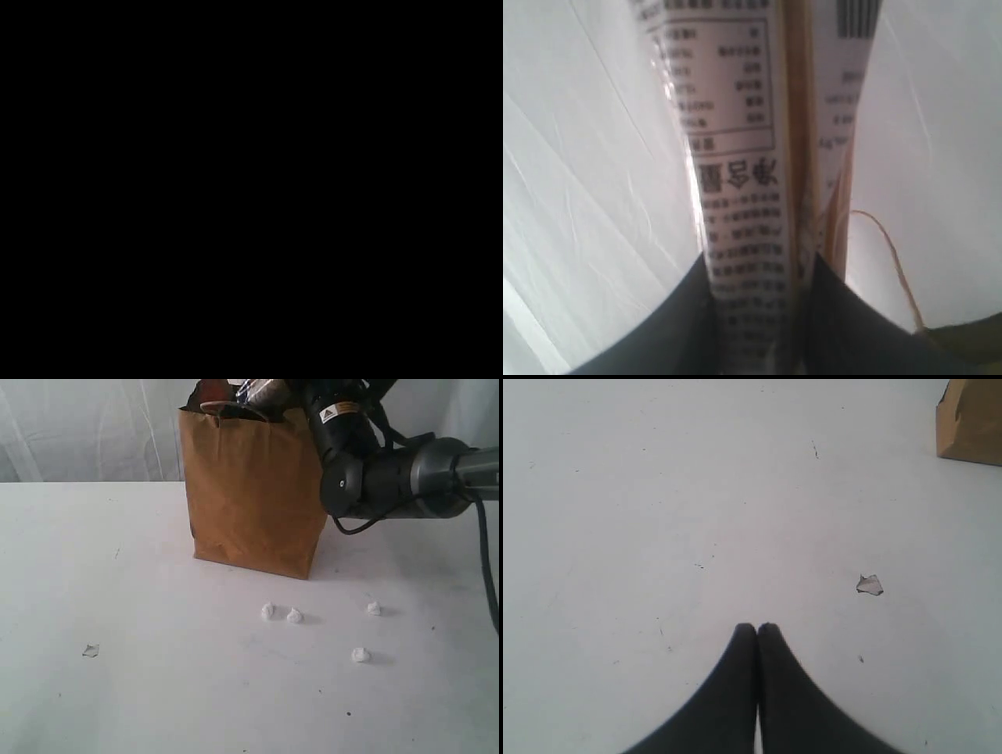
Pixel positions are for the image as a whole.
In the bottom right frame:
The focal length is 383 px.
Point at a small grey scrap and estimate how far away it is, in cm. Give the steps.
Location: (870, 583)
Edge pixels: (858, 582), (881, 586)
Size in pixels = sqrt((881 - 858)**2 + (586 - 582)**2) = 23 px
True size ~ 1.8 cm
Distance from the camera = focal length * true size / size in pixels = 383 * 1.8 / 23 = 30.0 cm
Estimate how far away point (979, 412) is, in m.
0.407
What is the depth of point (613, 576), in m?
0.317
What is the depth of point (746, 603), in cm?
29.7
